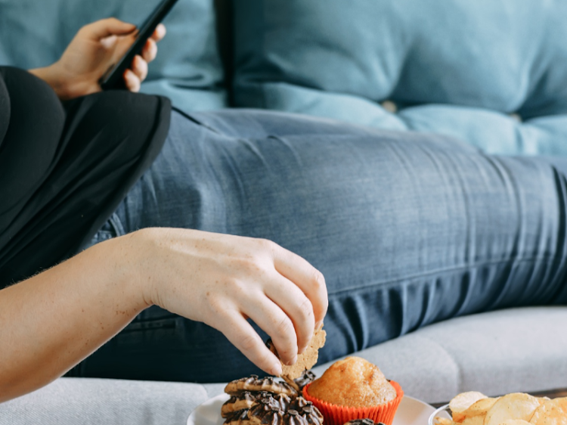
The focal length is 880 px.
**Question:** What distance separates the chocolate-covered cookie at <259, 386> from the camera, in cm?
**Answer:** ~65.1 cm

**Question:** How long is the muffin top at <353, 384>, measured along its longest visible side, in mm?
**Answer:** ~65 mm

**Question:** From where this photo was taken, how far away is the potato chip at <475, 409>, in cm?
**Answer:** ~62.7 cm

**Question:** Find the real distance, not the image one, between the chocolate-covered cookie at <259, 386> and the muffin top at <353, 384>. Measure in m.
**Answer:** ~0.076 m

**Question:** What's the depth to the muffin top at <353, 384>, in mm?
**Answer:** ~676 mm

